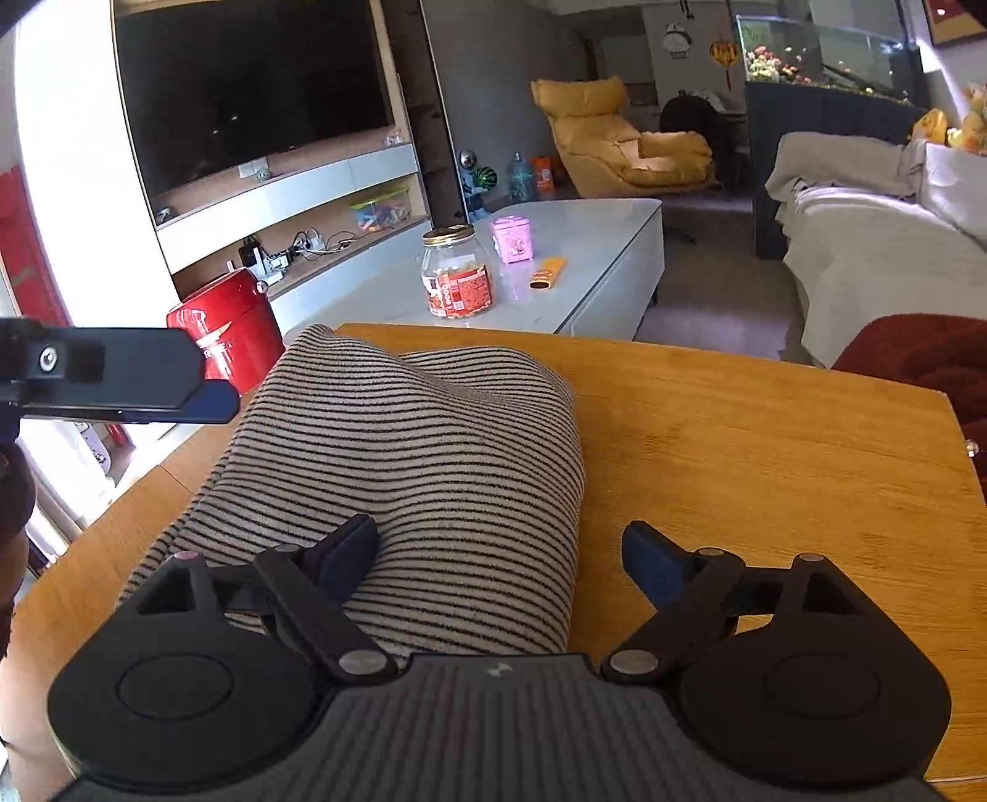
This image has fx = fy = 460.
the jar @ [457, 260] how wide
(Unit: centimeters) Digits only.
10.9
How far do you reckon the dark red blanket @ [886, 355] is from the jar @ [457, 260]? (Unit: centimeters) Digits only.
62.1
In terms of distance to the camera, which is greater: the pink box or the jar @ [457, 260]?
pink box
